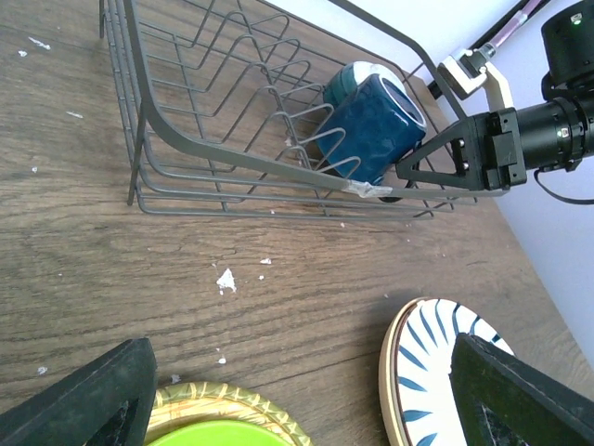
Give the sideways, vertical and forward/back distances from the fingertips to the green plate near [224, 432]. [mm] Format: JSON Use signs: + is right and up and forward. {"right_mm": -42, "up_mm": -111, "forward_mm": 58}
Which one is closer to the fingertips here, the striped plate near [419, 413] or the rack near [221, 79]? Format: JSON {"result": "striped plate"}
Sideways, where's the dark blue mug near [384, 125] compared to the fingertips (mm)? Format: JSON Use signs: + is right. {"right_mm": 79}
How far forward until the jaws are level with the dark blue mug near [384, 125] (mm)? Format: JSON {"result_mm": 281}
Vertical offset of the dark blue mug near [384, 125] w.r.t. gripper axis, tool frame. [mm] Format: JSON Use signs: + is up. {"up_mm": 13}
